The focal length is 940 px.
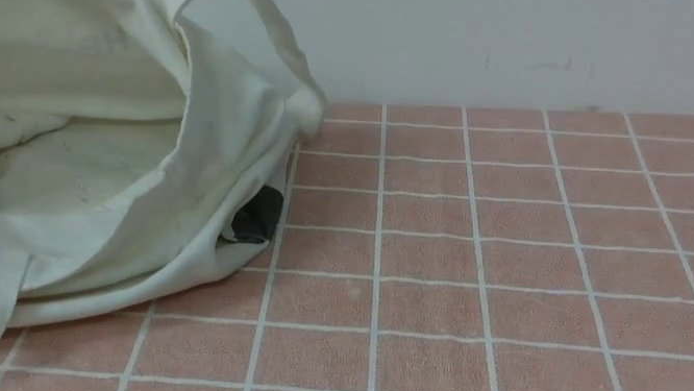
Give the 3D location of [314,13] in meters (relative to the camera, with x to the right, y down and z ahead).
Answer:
(-0.020, -0.108, 0.568)

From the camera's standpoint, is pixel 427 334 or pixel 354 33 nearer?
pixel 427 334

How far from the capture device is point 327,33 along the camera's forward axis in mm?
575

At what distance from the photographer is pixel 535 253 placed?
451mm

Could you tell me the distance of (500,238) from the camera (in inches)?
18.19

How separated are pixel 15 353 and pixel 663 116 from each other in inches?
16.22

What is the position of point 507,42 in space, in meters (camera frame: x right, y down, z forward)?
(0.095, -0.091, 0.580)

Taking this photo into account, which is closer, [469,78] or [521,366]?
[521,366]

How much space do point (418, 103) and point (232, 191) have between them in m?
0.222

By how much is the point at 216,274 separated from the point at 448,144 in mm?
193

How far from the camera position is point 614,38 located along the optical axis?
0.579 meters

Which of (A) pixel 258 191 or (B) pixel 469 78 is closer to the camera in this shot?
(A) pixel 258 191

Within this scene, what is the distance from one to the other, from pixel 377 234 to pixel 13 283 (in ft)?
0.588

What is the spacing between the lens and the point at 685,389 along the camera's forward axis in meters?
0.374

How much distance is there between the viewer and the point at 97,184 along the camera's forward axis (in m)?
0.460

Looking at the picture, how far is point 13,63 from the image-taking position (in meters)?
0.462

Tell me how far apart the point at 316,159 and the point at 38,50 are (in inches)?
6.06

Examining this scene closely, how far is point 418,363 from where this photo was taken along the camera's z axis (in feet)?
1.228

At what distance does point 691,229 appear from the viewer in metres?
0.481

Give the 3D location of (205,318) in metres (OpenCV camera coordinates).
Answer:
(-0.058, 0.051, 0.386)

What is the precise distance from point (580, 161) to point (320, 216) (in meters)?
0.161
